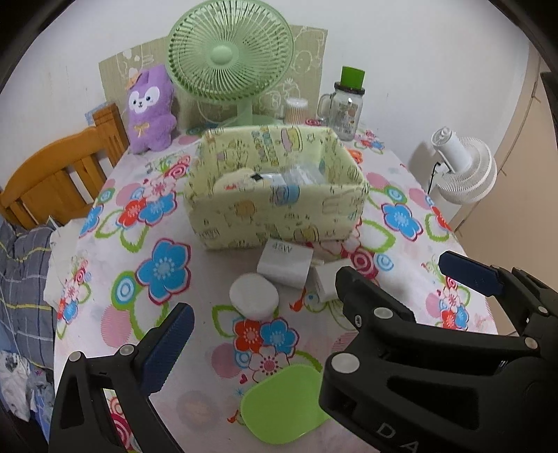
At what distance from the camera does pixel (187, 111) appear? A rough figure will do.
45 centimetres

Could you figure out which of pixel (178, 121) and pixel (324, 229) is farther away?
pixel (178, 121)

is the camera less than 30 centimetres away from pixel (312, 357)
(yes/no)
yes

Distance, pixel (178, 121) to pixel (200, 327)? A rough figure will do.
53 centimetres

